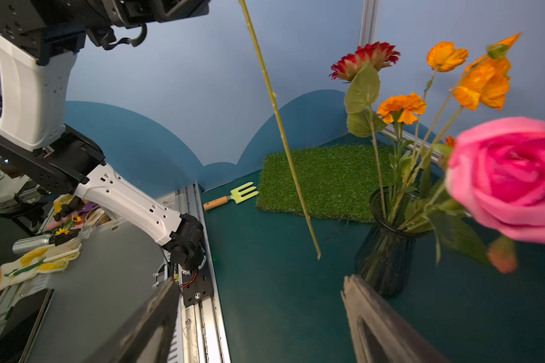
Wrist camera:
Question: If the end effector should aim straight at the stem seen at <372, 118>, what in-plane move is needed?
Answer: Shift 19.8 cm right and 1.2 cm up.

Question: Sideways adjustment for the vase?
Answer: My estimate is 23.9 cm right.

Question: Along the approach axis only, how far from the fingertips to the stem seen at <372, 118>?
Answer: Around 30.6 cm forward.

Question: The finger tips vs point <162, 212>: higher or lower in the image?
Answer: The finger tips are lower in the image.

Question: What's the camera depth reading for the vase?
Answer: I'd say 39.3 cm.

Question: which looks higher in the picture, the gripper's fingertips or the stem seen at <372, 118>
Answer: In the picture, the stem seen at <372, 118> appears higher than the gripper's fingertips.

